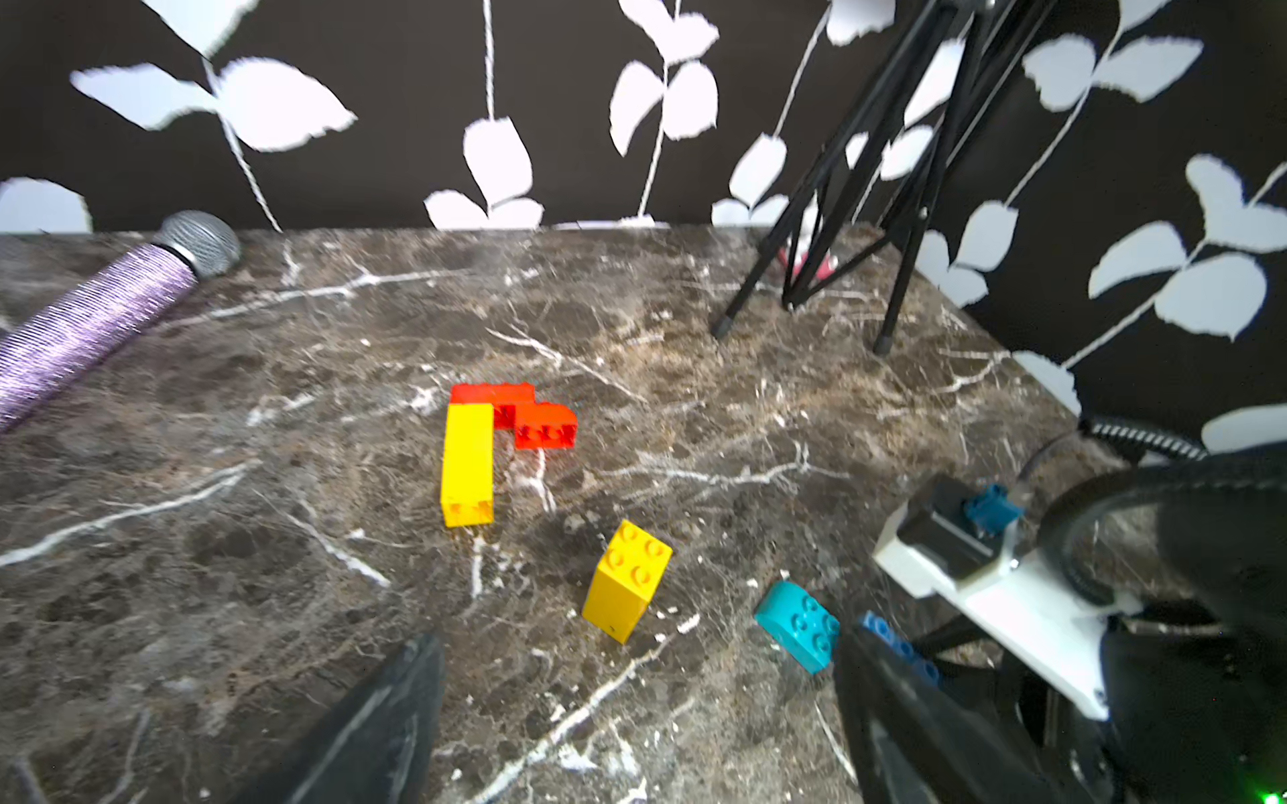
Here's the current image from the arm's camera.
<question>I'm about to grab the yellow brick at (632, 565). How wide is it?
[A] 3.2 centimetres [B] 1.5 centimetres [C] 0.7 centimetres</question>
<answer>A</answer>
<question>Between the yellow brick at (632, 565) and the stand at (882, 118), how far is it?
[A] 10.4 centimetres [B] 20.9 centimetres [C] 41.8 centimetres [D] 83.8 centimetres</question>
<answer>C</answer>
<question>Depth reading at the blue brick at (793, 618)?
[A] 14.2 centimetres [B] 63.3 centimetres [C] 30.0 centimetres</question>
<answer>C</answer>
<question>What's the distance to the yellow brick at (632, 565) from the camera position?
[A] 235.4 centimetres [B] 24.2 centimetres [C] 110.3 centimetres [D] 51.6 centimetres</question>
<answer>B</answer>
